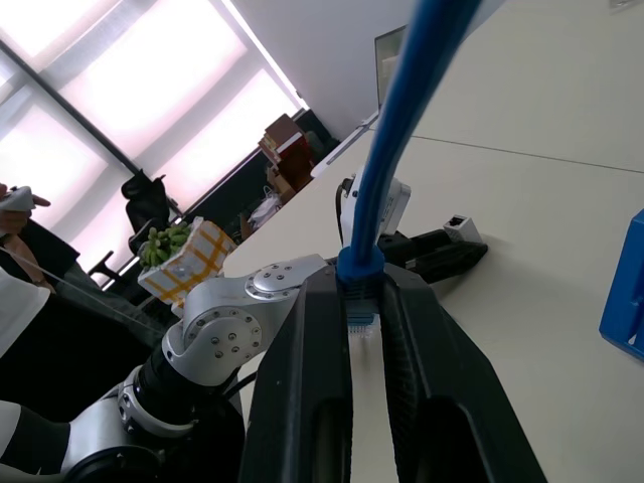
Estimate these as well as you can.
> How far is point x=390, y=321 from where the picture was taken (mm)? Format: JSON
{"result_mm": 76}
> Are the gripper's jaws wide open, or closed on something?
Closed on something
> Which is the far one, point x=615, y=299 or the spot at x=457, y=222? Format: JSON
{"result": "spot at x=457, y=222"}
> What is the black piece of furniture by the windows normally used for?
It is a chair, used for sitting on.
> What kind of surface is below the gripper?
A white tabletop
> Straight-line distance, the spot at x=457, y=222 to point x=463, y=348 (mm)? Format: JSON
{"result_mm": 293}
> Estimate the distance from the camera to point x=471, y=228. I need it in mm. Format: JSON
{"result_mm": 334}
